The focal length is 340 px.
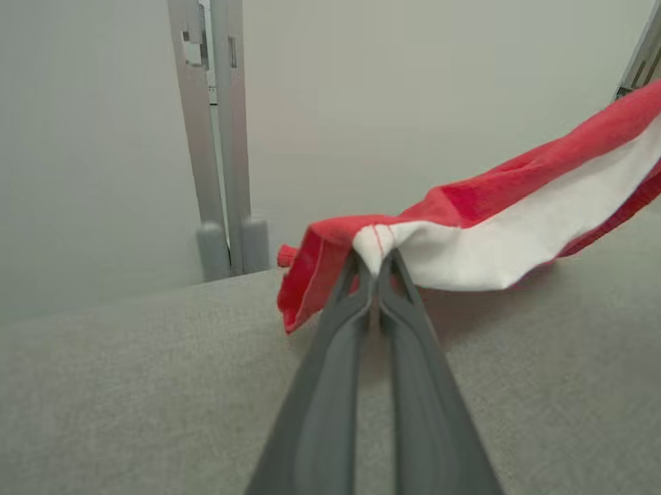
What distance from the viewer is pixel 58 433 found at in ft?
0.564

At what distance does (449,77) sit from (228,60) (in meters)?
0.348

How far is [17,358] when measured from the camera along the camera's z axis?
214 mm

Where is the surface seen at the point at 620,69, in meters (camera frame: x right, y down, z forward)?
(0.659, -0.408, 0.671)

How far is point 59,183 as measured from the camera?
16.72 inches

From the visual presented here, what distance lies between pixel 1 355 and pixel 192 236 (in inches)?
12.79

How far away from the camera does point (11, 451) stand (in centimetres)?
16.3

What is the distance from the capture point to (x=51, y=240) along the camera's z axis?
1.500 feet

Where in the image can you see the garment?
(513,227)

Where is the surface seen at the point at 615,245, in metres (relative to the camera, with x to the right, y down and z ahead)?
(0.366, -0.002, 0.392)

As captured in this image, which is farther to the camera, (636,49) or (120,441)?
(636,49)

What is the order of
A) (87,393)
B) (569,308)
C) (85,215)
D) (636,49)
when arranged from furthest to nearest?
(636,49)
(85,215)
(569,308)
(87,393)

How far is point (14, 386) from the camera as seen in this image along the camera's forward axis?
19.5 cm

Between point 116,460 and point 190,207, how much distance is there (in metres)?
0.387

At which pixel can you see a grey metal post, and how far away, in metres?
(235, 140), 0.472 metres

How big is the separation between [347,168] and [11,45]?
0.421 meters

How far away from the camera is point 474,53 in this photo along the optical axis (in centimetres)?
52.3

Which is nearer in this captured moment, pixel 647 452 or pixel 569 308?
pixel 647 452

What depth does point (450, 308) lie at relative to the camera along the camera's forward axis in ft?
0.872
